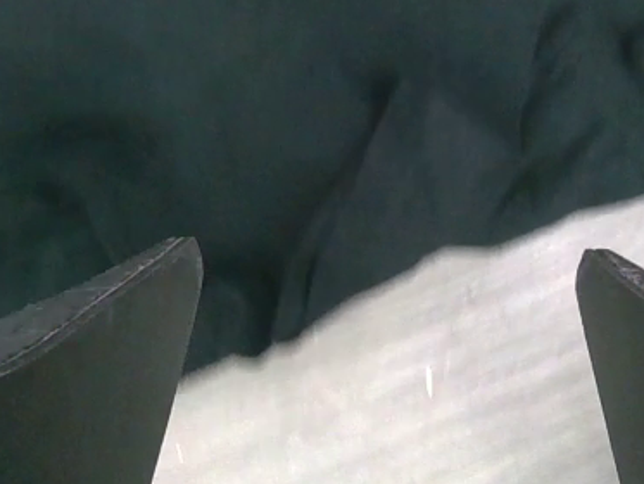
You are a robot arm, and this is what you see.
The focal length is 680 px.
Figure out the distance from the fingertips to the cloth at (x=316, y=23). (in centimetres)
It's 14.3 cm.
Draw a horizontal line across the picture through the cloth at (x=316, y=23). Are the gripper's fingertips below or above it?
In the picture, the gripper's fingertips are below the cloth at (x=316, y=23).
